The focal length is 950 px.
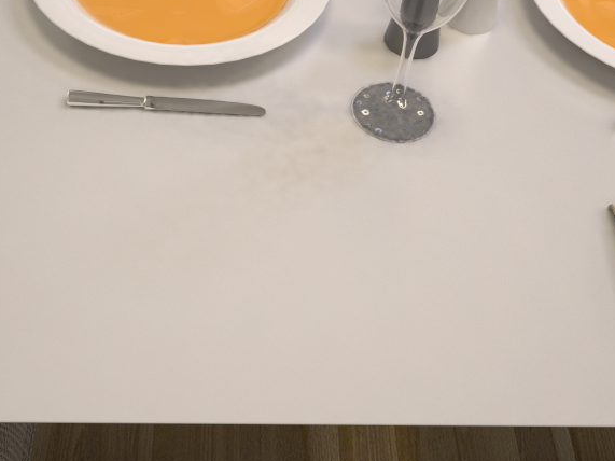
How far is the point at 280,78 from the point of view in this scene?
936 mm

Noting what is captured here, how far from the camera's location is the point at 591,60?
101 centimetres

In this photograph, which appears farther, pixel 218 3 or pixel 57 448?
pixel 57 448

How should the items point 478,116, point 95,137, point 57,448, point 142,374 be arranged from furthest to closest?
point 57,448, point 478,116, point 95,137, point 142,374

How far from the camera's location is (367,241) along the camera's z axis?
82 cm

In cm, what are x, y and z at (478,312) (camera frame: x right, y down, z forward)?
(14, 7, 79)

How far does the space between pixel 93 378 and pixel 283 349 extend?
143mm

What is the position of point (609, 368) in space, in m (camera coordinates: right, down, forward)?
(0.24, 0.11, 0.77)

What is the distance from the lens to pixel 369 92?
3.06 feet

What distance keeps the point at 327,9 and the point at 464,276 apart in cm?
36

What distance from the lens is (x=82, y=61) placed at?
3.02 feet

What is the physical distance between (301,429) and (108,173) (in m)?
0.82

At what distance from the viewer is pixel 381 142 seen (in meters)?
0.90

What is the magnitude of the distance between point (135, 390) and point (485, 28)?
547 millimetres

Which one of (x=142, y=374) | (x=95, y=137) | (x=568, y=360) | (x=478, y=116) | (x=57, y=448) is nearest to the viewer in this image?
(x=142, y=374)

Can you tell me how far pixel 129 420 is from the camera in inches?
27.5

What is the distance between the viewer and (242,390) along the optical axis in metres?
0.72

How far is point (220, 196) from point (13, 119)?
21 cm

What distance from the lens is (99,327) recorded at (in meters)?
0.74

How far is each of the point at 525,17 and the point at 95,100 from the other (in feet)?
1.58

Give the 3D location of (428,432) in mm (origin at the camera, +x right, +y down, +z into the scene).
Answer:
(193, 320, 1568)

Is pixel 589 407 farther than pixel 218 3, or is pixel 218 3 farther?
pixel 218 3

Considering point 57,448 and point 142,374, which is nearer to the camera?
point 142,374
